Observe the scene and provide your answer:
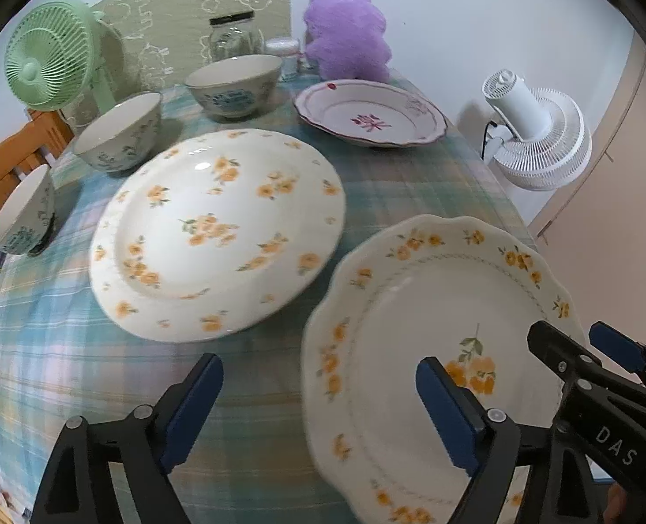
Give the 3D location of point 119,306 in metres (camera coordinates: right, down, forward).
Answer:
(-0.131, 0.026, 0.137)

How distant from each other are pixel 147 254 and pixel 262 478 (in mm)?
183

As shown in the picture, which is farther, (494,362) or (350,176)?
(350,176)

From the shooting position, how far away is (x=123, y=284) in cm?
14.7

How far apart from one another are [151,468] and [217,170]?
242mm

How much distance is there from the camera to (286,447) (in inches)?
5.13

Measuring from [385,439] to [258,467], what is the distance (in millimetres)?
78

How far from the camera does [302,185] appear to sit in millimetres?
200

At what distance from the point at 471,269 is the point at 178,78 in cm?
61.7

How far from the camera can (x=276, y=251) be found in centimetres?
18.0

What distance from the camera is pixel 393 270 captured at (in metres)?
0.170

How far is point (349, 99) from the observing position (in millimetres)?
323

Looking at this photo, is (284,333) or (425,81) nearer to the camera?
(284,333)

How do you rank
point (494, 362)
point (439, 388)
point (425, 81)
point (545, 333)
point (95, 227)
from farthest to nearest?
point (425, 81) > point (95, 227) > point (494, 362) > point (545, 333) > point (439, 388)

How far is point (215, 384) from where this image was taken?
9.5 centimetres

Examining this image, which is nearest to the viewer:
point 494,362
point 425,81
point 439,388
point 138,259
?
point 439,388

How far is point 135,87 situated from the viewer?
391mm

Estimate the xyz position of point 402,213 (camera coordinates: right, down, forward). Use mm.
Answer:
(69, -43, 226)

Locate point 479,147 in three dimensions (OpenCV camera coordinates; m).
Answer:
(0.484, -0.364, 0.686)

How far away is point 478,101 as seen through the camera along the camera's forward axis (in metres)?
0.548

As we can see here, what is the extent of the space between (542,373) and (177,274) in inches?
11.69

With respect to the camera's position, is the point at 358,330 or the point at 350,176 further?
the point at 350,176

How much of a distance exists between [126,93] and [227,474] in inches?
27.04
